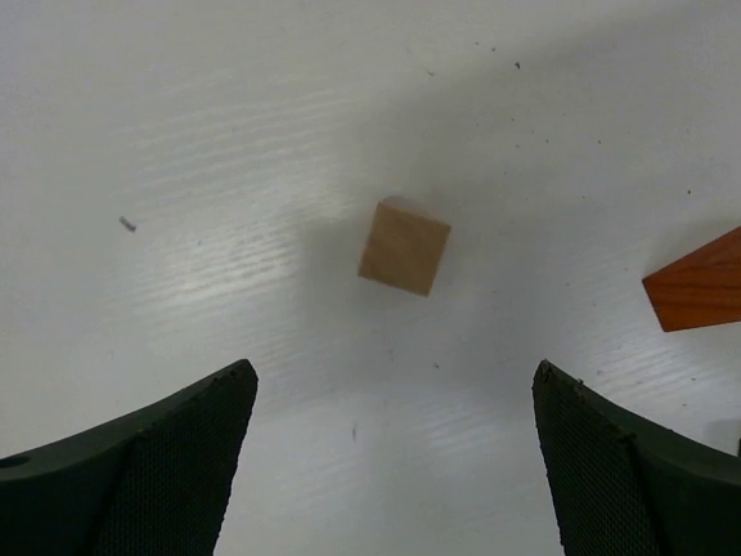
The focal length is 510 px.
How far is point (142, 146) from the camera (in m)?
0.207
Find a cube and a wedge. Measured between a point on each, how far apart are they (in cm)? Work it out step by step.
Cube: pixel (404, 246), depth ~ 19.2 cm
Wedge: pixel (712, 279), depth ~ 21.4 cm
Gap in the image plane ~ 13.2 cm
Depth gap = 21.4 - 19.2 = 2.2 cm
Total distance = sqrt(gap in the image plane**2 + depth gap**2) = sqrt(13.2**2 + 2.2**2) = 13.4 cm
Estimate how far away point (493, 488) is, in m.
0.251
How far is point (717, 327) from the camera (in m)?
0.240
